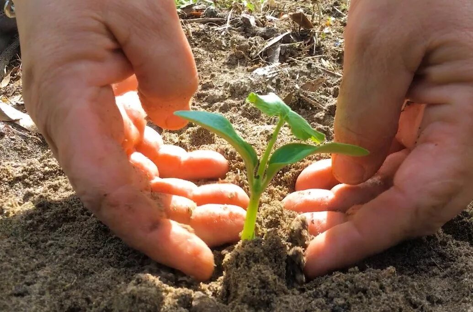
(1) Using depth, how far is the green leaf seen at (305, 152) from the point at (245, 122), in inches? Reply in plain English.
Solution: As the crow flies, the green leaf seen at (305, 152) to the point at (245, 122) is 4.6 inches.
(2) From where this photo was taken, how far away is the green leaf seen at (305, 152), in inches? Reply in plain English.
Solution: Measured from the camera, the green leaf seen at (305, 152) is 9.3 inches away.
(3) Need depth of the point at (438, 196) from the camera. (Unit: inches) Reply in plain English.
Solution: Along the camera's viewing axis, the point at (438, 196) is 9.6 inches out.
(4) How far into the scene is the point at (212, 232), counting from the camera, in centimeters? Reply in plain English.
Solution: Relative to the camera, the point at (212, 232) sits at a depth of 26.3 centimeters.
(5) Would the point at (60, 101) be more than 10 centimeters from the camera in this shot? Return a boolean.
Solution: True
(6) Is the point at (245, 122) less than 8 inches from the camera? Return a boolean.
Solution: False
